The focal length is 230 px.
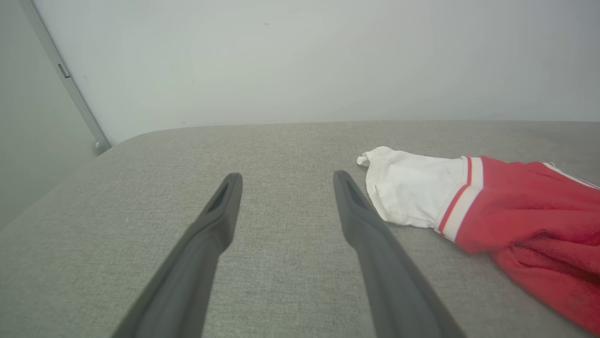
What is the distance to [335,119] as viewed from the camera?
612 millimetres

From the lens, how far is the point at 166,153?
1.176 feet

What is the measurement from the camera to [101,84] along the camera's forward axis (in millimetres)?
600

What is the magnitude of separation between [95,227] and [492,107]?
0.814m

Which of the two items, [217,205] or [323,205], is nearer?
[217,205]

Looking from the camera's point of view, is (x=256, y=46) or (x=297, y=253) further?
(x=256, y=46)

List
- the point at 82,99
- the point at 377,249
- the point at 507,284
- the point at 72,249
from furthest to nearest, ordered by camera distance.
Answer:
the point at 82,99 → the point at 72,249 → the point at 507,284 → the point at 377,249

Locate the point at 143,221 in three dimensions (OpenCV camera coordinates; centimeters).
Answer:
(-16.5, 5.5, 23.9)

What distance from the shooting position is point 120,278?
0.621 feet

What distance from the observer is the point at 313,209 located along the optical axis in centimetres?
23.4

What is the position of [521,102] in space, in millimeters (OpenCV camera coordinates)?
(563, -168, 560)

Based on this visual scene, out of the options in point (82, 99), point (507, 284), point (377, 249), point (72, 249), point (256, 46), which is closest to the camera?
point (377, 249)

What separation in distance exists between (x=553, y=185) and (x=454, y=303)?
0.145m

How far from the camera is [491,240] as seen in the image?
16.5 centimetres

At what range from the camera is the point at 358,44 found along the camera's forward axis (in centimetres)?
50.7

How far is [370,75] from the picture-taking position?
54.5 cm

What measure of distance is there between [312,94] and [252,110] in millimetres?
166

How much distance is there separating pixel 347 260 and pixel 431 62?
53.3cm

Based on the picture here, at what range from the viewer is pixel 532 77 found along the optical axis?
52.2 centimetres

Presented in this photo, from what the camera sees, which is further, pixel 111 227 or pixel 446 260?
pixel 111 227

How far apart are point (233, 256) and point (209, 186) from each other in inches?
4.25

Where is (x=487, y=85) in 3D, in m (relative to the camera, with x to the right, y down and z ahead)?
(0.457, -0.203, 0.542)

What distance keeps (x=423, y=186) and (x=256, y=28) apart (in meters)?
0.489
